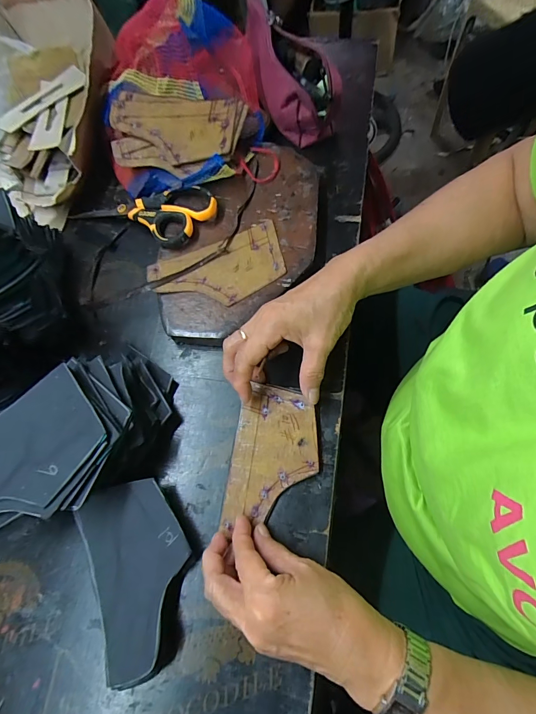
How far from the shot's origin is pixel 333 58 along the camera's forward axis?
538mm

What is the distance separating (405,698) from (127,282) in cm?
45.5

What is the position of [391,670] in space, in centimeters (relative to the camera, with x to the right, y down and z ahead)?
(8.1, 20.5, 21.3)

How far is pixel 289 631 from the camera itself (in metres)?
0.22

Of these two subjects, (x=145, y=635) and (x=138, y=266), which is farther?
(x=138, y=266)

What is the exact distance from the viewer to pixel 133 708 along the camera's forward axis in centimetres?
26.6

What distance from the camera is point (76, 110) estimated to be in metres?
0.52

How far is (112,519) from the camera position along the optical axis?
312mm

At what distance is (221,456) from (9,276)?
0.23 m

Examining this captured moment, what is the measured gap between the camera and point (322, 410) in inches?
13.68

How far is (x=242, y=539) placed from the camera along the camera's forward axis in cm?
27.8

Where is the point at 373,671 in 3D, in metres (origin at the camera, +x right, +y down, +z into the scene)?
(0.069, 0.205, 0.214)

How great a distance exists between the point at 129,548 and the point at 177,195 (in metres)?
0.39

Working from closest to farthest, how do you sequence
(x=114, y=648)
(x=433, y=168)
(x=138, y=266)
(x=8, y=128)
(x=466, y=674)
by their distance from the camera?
(x=466, y=674) → (x=114, y=648) → (x=138, y=266) → (x=8, y=128) → (x=433, y=168)

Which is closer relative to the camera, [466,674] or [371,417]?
[466,674]

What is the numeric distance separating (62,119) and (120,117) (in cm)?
11.4

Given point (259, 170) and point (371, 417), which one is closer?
point (259, 170)

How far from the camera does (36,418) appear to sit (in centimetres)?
29.4

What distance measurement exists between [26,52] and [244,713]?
817mm

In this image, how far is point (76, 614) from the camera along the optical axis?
302mm

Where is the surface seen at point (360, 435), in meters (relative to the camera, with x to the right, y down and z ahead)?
(0.250, 0.213, 0.932)

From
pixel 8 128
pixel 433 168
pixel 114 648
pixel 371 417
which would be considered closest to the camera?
pixel 114 648

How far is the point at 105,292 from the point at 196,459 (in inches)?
9.08
